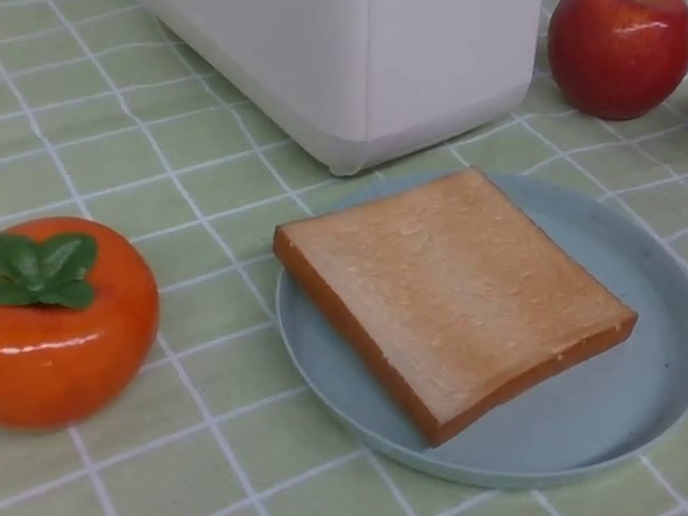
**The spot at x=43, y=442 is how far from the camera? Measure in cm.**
Roughly 40.5 cm.

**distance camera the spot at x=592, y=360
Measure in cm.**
Roughly 45.4 cm.

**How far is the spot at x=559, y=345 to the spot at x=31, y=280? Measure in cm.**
Roughly 21.0 cm.

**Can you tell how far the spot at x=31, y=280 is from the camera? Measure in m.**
Roughly 0.389 m.

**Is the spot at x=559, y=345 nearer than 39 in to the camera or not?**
Yep.

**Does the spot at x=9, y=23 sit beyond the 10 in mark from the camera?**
Yep.

